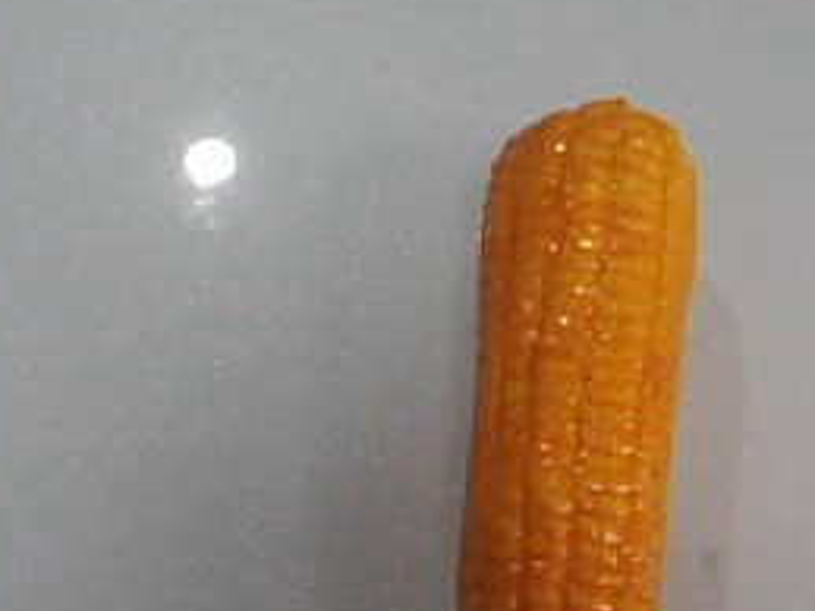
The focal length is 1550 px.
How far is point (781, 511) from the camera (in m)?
0.327
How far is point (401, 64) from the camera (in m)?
0.369
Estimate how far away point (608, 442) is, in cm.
28.8
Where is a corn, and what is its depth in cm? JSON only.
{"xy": [586, 237], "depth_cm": 29.9}
